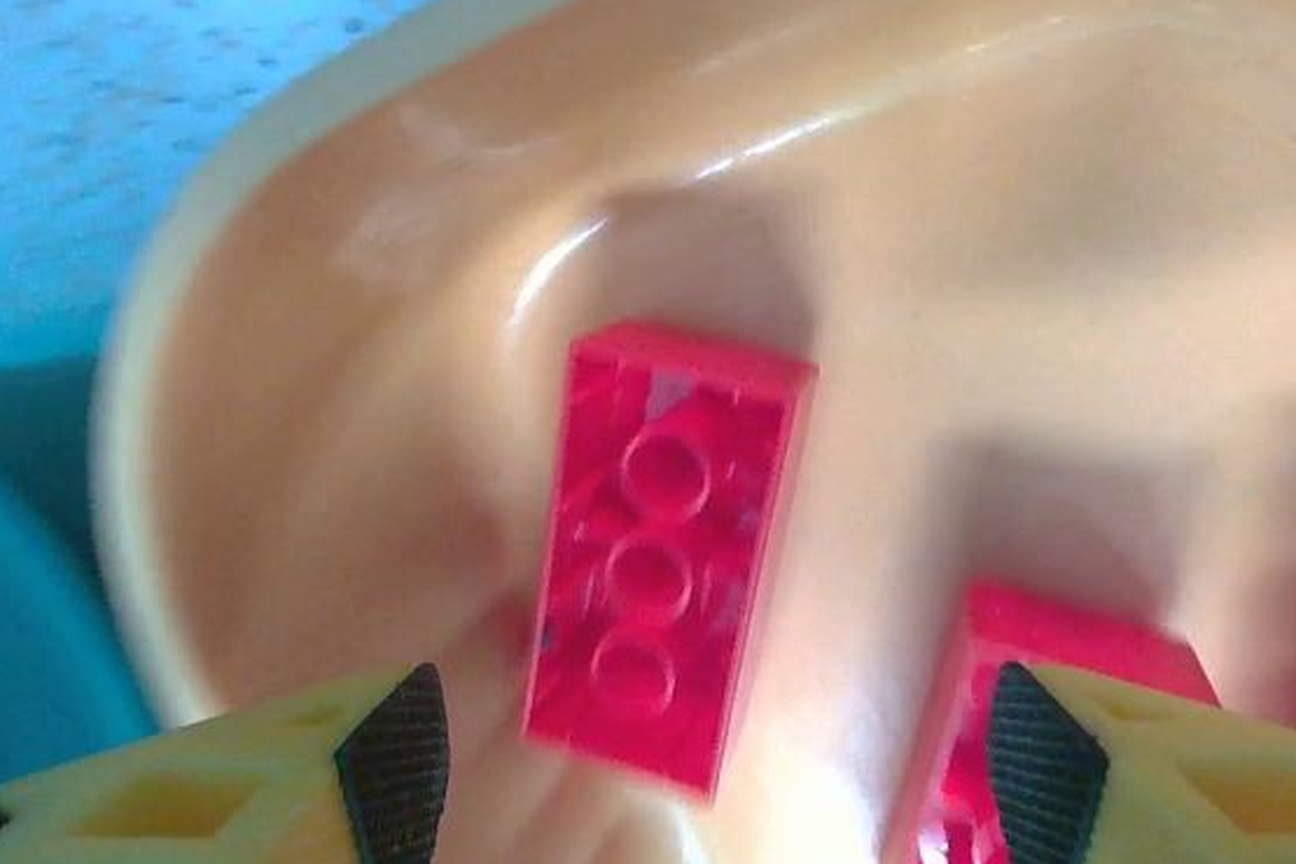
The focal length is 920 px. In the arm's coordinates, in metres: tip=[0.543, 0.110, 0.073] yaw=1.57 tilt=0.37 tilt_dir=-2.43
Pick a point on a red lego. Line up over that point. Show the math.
Red lego: pixel (662, 549)
Spot straight below the gripper: (779, 573)
Offset right in the picture ~ -0.016 m
Offset up in the picture ~ 0.003 m
Picture right, in the arm's axes = (cos(yaw), sin(yaw)) = (cos(1.57), sin(1.57)) = (0.001, 1.000)
Picture up, in the arm's axes = (-sin(yaw), cos(yaw)) = (-1.000, 0.001)
Move = offset right * picture right + offset up * picture up = -0.016 * (0.001, 1.000) + 0.003 * (-1.000, 0.001) = (-0.003, -0.016) m
New position = tip + move = (0.543, 0.110) + (-0.003, -0.016) = (0.540, 0.094) m
Distance to move = sqrt((-0.003)**2 + (-0.016)**2) = 0.016 m
Lined up to begin with (within 0.02 m)? 0.016 < 0.02, so yes
